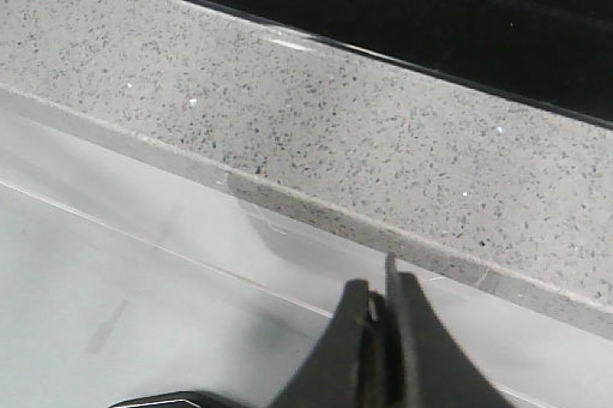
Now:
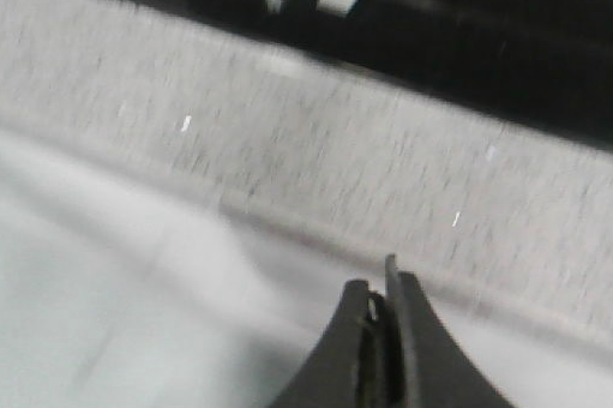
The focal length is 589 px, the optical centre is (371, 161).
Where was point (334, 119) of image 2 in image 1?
[340, 98]
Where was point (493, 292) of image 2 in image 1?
[502, 268]
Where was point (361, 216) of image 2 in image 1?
[369, 194]
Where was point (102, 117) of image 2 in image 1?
[108, 97]
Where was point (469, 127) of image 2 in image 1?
[477, 105]
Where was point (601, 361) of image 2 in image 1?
[611, 336]
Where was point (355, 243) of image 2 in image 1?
[363, 220]
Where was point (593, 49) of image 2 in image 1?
[602, 25]
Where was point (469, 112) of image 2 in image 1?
[477, 89]
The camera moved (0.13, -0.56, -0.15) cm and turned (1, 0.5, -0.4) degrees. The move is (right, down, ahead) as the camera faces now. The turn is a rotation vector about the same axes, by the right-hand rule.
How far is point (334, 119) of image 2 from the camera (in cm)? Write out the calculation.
Same point in image 1: (340, 98)
Lens distortion: small
With the camera's turn undone = (340, 98) rotated by (-1, -0.5, 0.4) degrees = (335, 108)
Shift in y = 108 − 119 = -11 px
Pixels from centre = 108 − 161 = -53 px
Depth = (focal length × move down − pixels from centre × move ahead) ÷ shift = (589 × (-0.56) − (-53) × (-0.15)) ÷ (-11) = (-329.84 − 7.95) ÷ (-11) = -337.79 ÷ (-11) = 30.7 cm
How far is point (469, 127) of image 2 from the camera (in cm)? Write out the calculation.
Same point in image 1: (477, 105)
Lens distortion: small
With the camera's turn undone = (477, 105) rotated by (-1, -0.5, 0.4) degrees = (472, 116)
Shift in y = 116 − 127 = -11 px
Pixels from centre = 116 − 161 = -45 px
Depth = (focal length × move down − pixels from centre × move ahead) ÷ shift = (589 × (-0.56) − (-45) × (-0.15)) ÷ (-11) = (-329.84 − 6.75) ÷ (-11) = -336.59 ÷ (-11) = 30.6 cm
